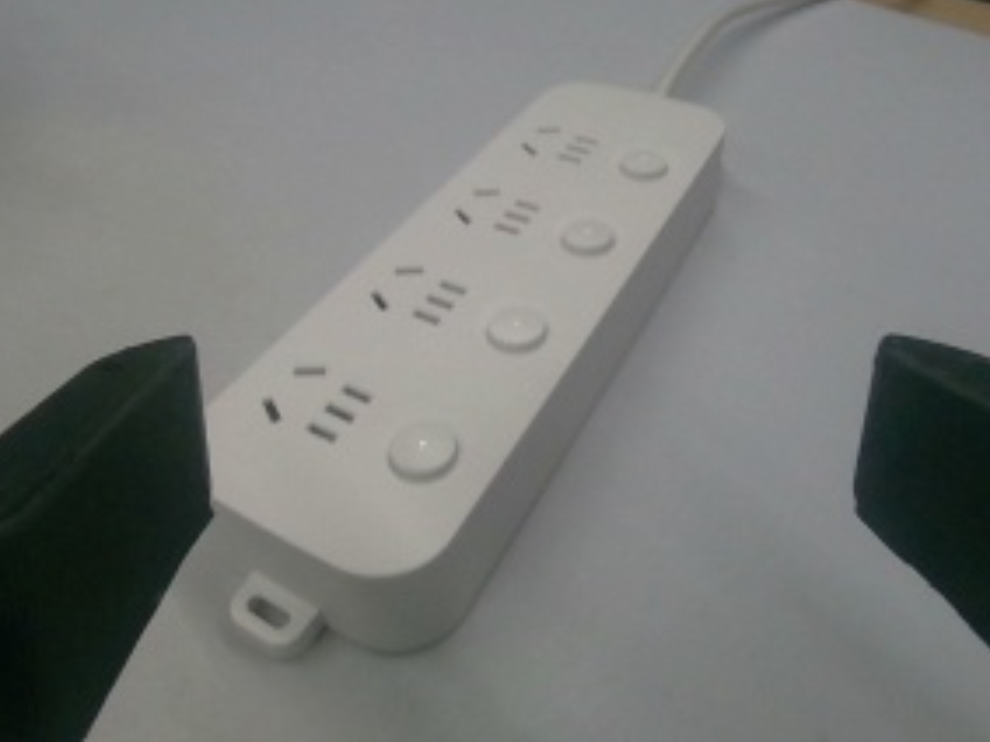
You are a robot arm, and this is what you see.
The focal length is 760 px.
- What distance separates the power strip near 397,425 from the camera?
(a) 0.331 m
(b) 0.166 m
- b
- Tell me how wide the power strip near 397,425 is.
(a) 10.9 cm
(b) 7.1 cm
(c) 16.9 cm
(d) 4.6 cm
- b
